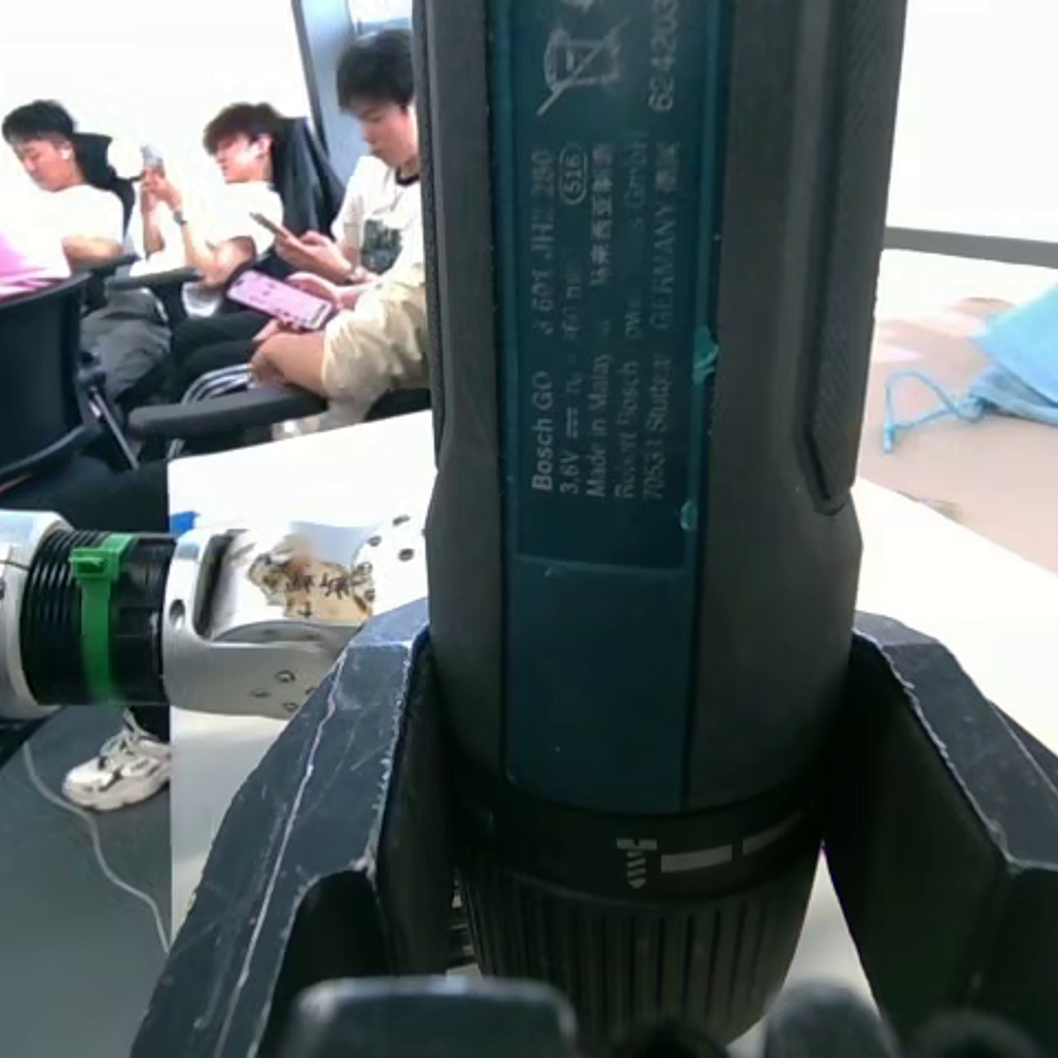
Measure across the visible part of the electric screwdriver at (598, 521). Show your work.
True size ≈ 3.4 cm
Edge pixels: (428, 521), (856, 521)
Size in pixels = 856 - 428 = 428 px
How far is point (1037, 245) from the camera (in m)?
0.83
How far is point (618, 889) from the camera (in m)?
0.07
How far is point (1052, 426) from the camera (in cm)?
52.9
